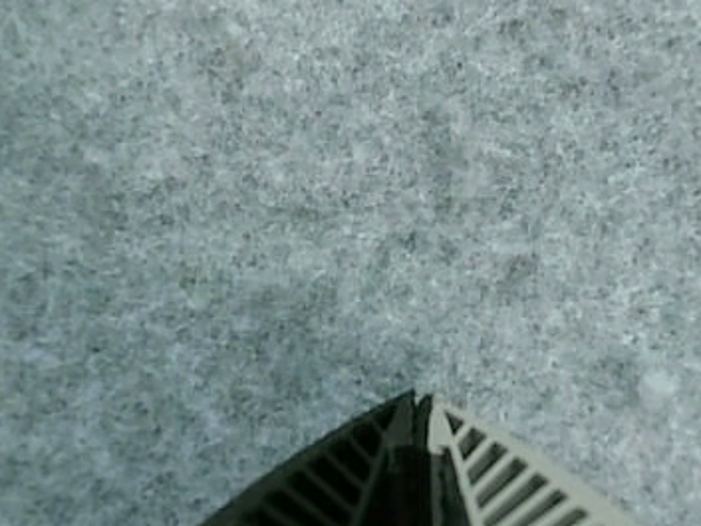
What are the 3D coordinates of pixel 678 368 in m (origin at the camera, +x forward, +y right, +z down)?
(0.128, 0.048, 0.016)

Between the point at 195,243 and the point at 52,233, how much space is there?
21mm

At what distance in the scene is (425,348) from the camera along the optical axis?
0.13m

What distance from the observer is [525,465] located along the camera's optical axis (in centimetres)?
10.1

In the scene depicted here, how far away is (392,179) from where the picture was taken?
13.6 centimetres

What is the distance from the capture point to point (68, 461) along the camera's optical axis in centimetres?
13.8

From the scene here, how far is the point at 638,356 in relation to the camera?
0.13 metres

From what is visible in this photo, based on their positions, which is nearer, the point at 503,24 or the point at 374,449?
the point at 374,449

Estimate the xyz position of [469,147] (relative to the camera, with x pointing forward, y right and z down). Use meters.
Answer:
(0.135, 0.018, -0.017)

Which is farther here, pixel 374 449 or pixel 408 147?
pixel 408 147

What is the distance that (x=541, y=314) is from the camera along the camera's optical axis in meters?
0.13

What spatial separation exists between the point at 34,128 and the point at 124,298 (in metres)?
0.03

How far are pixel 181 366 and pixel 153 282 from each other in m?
0.01

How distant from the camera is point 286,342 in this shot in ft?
0.45

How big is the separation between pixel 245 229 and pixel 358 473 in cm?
4.5

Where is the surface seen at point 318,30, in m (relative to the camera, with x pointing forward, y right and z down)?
(0.139, -0.005, -0.035)

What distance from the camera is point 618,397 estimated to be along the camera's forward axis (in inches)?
5.05

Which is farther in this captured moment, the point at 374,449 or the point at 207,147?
the point at 207,147

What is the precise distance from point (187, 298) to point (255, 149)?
0.03 meters

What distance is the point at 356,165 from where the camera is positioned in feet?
0.45
